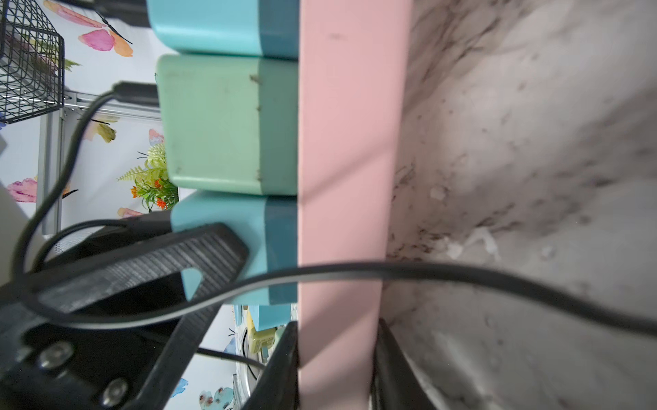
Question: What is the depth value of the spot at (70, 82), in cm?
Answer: 53.2

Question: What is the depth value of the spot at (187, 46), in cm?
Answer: 6.1

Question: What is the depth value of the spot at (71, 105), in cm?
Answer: 55.6

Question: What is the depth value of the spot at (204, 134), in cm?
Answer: 6.5

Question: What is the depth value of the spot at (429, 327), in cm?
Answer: 8.4

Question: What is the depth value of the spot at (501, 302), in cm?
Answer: 6.4

